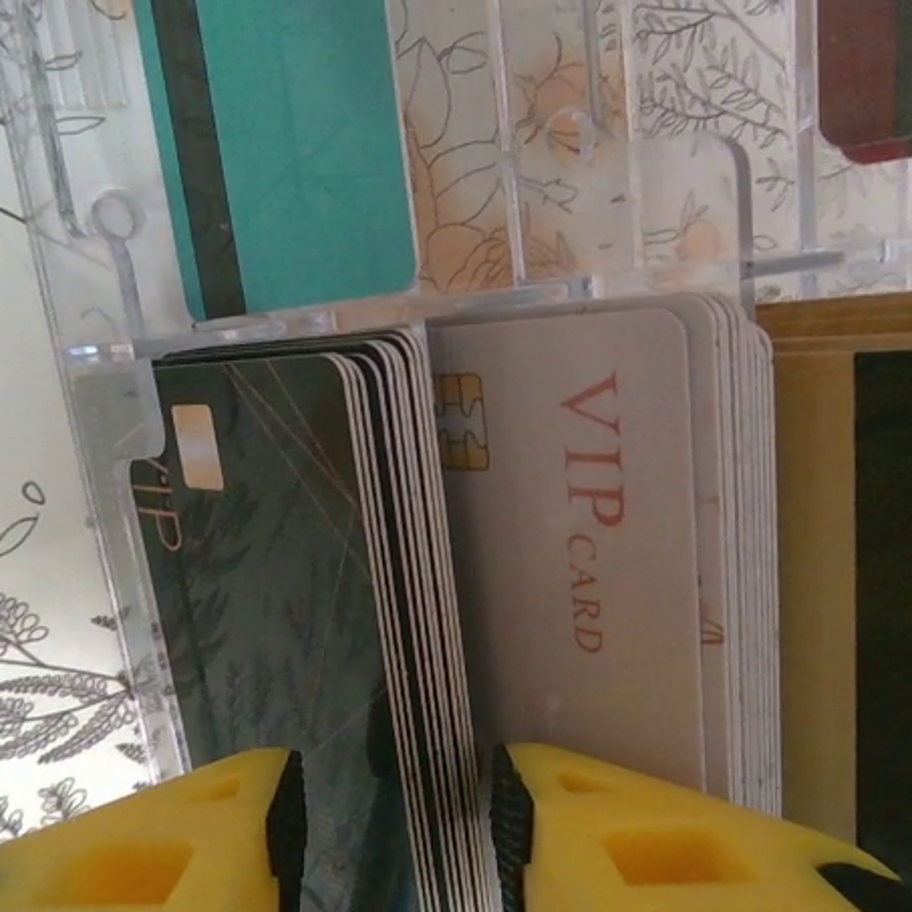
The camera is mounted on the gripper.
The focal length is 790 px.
Moving at the same steady speed straight from the camera, which could the gripper reach last, the thin credit card at (274, 95) or the beige credit card at (566, 427)?
the thin credit card
A vertical line sweeps across the photo from left to right. Which does it reach last, the thin credit card at (274, 95) or the beige credit card at (566, 427)?
the beige credit card
Is the thin credit card at (274, 95) lost if only the right half of the frame is kept?
yes
Dragging both straight at the camera, does the beige credit card at (566, 427) reach it after the thin credit card at (274, 95)?
no
Rejecting the object shown higher in the frame, which of the beige credit card at (566, 427) or the thin credit card at (274, 95) would be chosen?
the beige credit card
